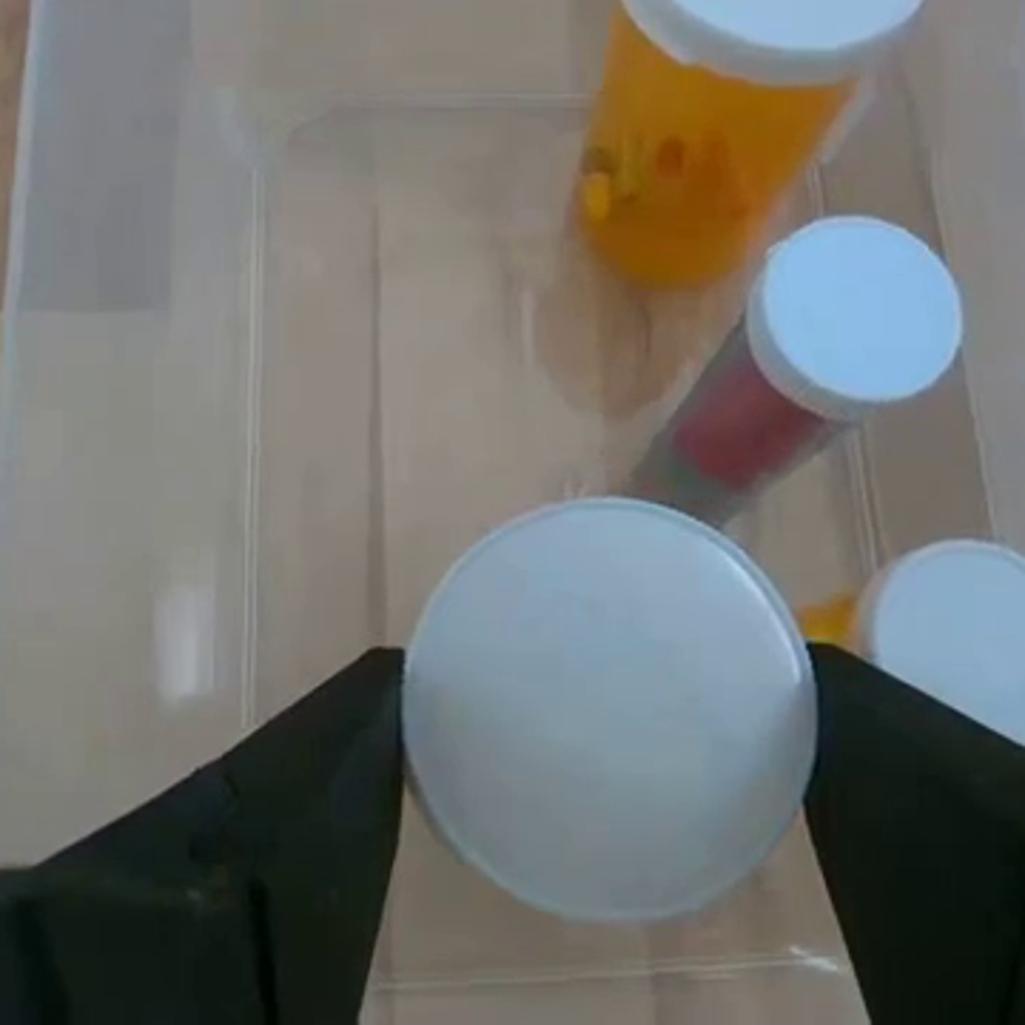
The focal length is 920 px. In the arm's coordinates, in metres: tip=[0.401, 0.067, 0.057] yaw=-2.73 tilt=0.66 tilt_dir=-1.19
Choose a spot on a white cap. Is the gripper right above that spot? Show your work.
White cap: at (607, 679)
Spot straight below the gripper: (566, 674)
Error right in the image ≈ 0.003 m
Error up in the image ≈ -0.003 m
Image right, in the arm's axes = (cos(yaw), sin(yaw)) = (cos(-2.73), sin(-2.73)) = (-0.916, -0.400)
Image up, in the arm's axes = (-sin(yaw), cos(yaw)) = (0.400, -0.916)
Move = error right × image right + error up × image up = 0.003 × (-0.916, -0.400) + (-0.003) × (0.400, -0.916) = (-0.004, 0.002) m
Goal = tip + move = (0.401, 0.067) + (-0.004, 0.002) = (0.397, 0.069) m
Length of the move = √((-0.004)² + 0.002²) = 0.004 m
Lined up (within 0.02 m)? 0.004 < 0.02, so yes
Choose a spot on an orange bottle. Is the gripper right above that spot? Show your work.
Orange bottle: at (736, 72)
Spot straight below the gripper: (566, 674)
Error right in the image ≈ 0.025 m
Error up in the image ≈ 0.080 m
Image right, in the arm's axes = (cos(yaw), sin(yaw)) = (cos(-2.73), sin(-2.73)) = (-0.916, -0.400)
Image up, in the arm's axes = (-sin(yaw), cos(yaw)) = (0.400, -0.916)
Move = error right × image right + error up × image up = 0.025 × (-0.916, -0.400) + 0.080 × (0.400, -0.916) = (0.009, -0.083) m
Goal = tip + move = (0.401, 0.067) + (0.009, -0.083) = (0.410, -0.016) m
Length of the move = √(0.009² + (-0.083)²) = 0.083 m
Lined up (within 0.02 m)? 0.083 ≥ 0.02, so no
